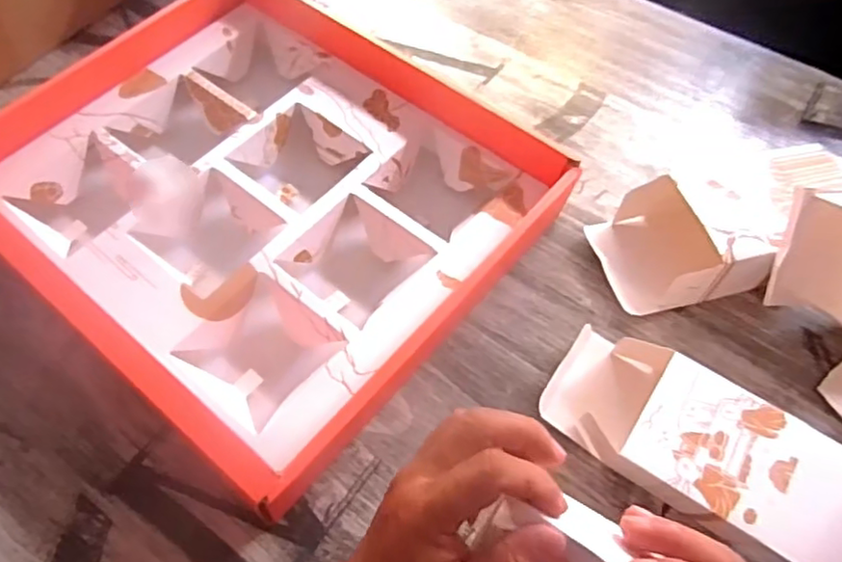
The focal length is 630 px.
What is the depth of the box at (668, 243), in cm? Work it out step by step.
Endpoints: (608, 283), (758, 209)
True size: about 12.8 cm
Apparent size = sqrt((758 - 608)^2 + (283 - 209)^2) = 167 px
Depth = focal length * true size / apparent size = 630 * 12.8 / 167 = 48.3 cm
